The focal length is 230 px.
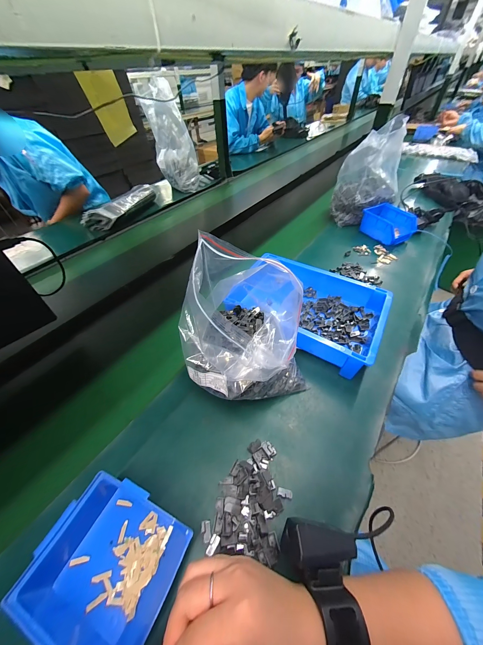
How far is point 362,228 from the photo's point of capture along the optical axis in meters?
0.798

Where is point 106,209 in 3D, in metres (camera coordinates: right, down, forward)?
(-0.504, -0.421, 0.871)

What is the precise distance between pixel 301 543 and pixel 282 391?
208mm

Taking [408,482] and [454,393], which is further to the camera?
[408,482]

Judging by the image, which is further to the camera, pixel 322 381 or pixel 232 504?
pixel 322 381

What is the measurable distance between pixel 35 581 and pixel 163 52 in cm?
53.3

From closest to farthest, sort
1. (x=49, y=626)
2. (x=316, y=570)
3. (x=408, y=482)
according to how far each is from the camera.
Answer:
(x=316, y=570) → (x=49, y=626) → (x=408, y=482)

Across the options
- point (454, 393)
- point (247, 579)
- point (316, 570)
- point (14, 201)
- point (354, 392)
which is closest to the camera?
point (247, 579)

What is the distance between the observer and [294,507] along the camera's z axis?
0.316 m

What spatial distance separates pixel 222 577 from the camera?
0.624 ft

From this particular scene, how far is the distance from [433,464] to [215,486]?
3.741 ft

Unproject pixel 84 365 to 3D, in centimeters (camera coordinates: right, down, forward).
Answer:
(-39.1, 10.7, 58.2)

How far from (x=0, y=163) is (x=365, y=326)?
4.771 feet

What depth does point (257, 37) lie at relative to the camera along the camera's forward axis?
27.7 cm

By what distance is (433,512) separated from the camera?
0.881m

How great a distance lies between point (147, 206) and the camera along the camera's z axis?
39.69 inches

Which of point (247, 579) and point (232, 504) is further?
point (232, 504)

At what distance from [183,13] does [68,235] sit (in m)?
1.154

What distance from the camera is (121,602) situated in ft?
0.841

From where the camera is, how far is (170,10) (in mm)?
200

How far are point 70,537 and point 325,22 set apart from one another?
32.41 inches

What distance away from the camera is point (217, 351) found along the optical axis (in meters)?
0.357

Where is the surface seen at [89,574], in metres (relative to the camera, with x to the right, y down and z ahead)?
(-0.177, 0.293, 0.272)
